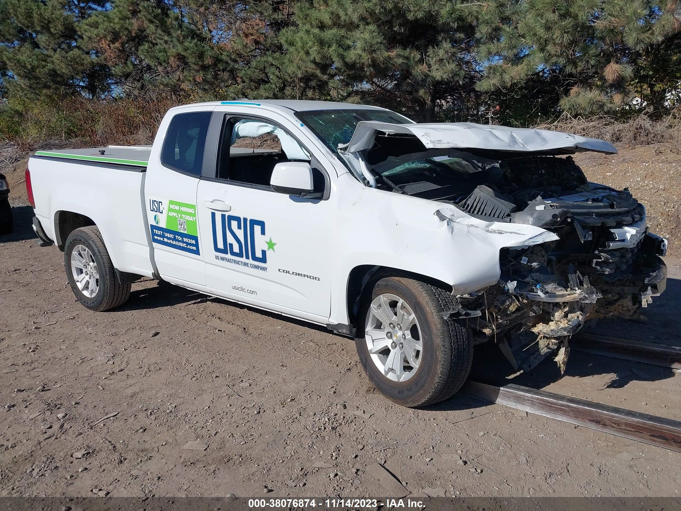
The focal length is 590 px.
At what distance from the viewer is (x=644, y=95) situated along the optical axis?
10812 millimetres

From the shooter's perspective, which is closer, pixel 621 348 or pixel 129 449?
pixel 129 449

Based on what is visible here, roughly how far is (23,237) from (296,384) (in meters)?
7.83

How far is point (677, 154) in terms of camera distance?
9586mm

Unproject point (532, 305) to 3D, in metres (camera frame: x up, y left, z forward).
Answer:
(-0.31, -1.22, 3.76)

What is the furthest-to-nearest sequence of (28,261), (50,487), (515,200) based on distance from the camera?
(28,261)
(515,200)
(50,487)

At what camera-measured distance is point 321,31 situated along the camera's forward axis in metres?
10.8

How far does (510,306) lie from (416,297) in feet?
1.91

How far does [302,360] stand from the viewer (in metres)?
4.93

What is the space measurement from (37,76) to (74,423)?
18.0m

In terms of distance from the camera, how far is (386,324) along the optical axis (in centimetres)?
411

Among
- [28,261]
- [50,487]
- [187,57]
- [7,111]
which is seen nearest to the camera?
[50,487]

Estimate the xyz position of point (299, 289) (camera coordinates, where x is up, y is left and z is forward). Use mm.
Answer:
(-257, 308, 4453)

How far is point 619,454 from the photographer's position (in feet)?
11.5

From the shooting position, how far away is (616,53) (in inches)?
373

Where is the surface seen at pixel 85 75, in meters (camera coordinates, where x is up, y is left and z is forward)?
(5.77, 8.18, 19.06)

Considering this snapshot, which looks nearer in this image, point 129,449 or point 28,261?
point 129,449

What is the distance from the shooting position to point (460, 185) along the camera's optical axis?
14.7 feet

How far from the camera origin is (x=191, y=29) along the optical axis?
46.1 feet

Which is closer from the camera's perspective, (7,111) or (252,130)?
(252,130)

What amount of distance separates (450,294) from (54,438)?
8.85 ft

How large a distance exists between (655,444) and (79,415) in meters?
3.73

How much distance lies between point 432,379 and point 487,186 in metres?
1.37
